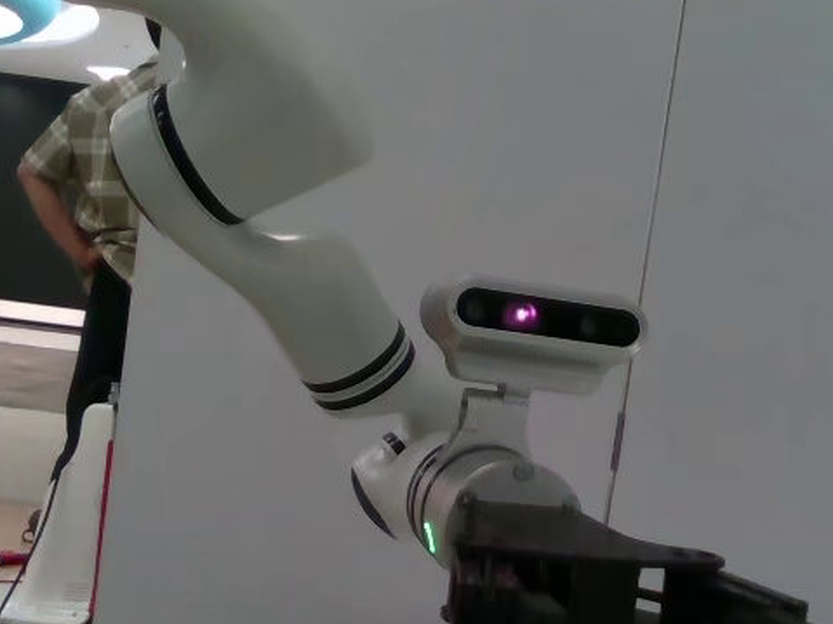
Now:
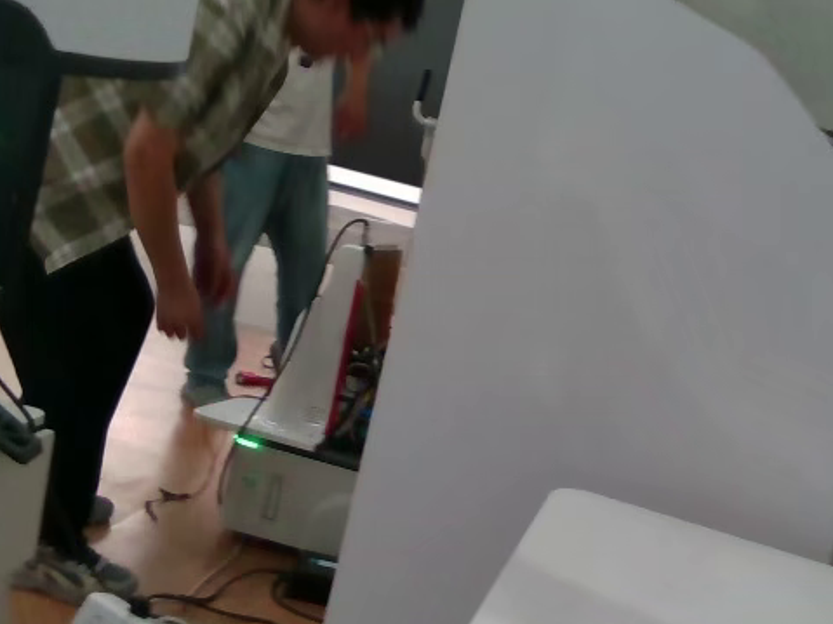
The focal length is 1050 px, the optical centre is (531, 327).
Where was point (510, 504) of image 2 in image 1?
out of view
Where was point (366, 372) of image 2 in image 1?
hidden
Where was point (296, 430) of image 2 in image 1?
[56, 611]
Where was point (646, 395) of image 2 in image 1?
[378, 541]
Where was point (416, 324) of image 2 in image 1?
[128, 502]
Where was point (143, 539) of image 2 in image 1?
out of view
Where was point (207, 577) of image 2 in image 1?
out of view
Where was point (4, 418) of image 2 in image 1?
out of view
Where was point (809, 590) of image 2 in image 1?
out of view
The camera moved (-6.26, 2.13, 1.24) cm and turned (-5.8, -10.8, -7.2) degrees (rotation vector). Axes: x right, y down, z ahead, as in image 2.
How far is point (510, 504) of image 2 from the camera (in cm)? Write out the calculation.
Match in image 1: out of view, so can't triangulate
Estimated depth ~ 82.3 cm
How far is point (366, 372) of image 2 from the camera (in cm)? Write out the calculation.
Match in image 1: hidden, so can't triangulate
Estimated depth ~ 229.9 cm
